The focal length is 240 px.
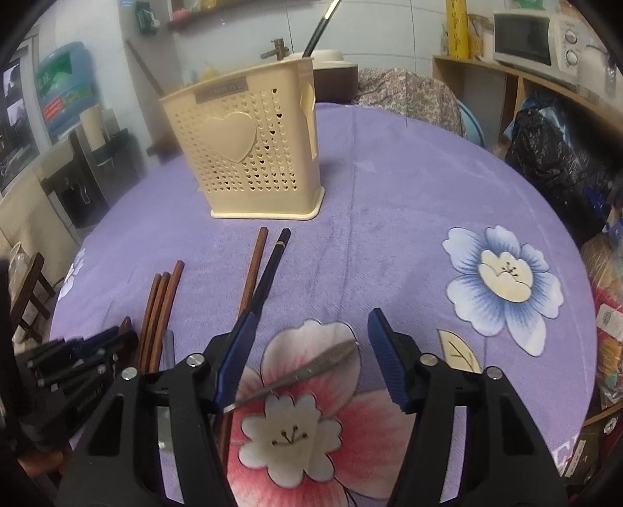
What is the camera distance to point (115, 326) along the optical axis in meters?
0.158

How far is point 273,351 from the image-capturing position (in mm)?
151

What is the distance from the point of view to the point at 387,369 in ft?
0.280

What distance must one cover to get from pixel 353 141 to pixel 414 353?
0.361 metres

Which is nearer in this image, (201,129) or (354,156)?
(201,129)

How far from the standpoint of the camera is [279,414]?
4.75 inches

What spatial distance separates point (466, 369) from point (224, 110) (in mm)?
265

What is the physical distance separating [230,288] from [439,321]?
0.545 ft

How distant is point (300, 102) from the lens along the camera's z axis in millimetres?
158

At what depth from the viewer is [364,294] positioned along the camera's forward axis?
0.173m

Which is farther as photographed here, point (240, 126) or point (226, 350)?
point (240, 126)

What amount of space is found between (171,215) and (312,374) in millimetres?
275

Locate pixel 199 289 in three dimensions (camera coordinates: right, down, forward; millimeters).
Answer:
(-100, 33, 195)

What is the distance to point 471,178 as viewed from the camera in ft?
0.858

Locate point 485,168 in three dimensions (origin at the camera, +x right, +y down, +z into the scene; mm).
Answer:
(262, -126, 275)

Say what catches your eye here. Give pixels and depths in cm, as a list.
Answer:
- metal spoon handle [312,367]: 14.1 cm

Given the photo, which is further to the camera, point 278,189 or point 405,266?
point 278,189

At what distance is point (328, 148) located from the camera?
1.155ft
